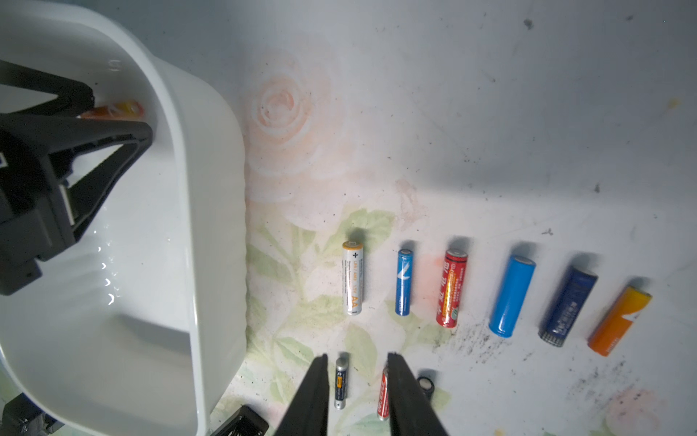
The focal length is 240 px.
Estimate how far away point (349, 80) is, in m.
0.148
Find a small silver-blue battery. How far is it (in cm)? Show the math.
Pixel: (341, 383)
Edge pixels: (340, 409), (341, 357)
Apparent span = sqrt((341 - 340)**2 + (409 - 357)**2) = 52 px
Real span ~ 4.5 cm
Distance = focal length * real span / apparent span = 240 * 4.5 / 52 = 20.8 cm
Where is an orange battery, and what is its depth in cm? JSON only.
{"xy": [116, 109], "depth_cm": 16.9}
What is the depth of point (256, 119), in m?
0.164
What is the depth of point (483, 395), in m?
0.186
